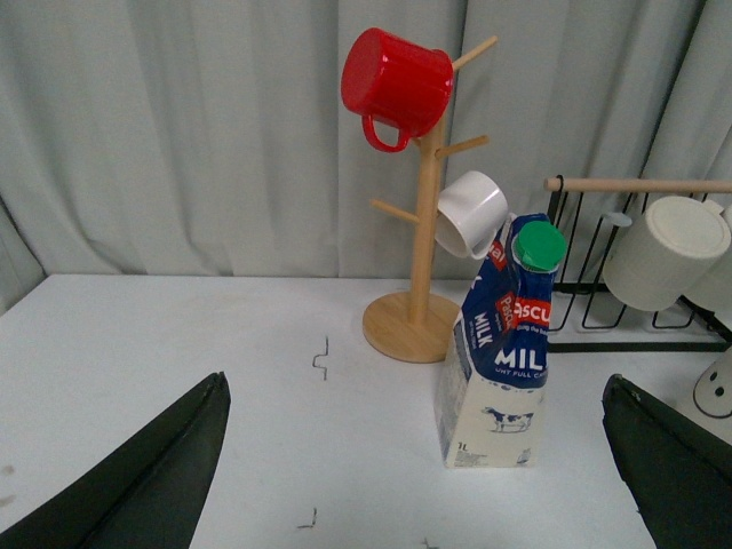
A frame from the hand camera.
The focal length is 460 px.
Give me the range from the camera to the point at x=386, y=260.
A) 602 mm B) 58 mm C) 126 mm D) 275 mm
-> A
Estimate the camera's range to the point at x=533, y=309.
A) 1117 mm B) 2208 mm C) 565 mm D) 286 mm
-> D
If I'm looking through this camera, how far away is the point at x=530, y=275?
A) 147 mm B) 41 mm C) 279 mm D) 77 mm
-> C
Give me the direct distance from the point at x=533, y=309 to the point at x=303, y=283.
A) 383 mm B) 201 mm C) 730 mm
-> A
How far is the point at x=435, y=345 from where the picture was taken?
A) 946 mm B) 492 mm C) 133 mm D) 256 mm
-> B
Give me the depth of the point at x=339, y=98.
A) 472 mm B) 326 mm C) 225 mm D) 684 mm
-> A
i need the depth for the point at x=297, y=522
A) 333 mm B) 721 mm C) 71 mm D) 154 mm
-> A
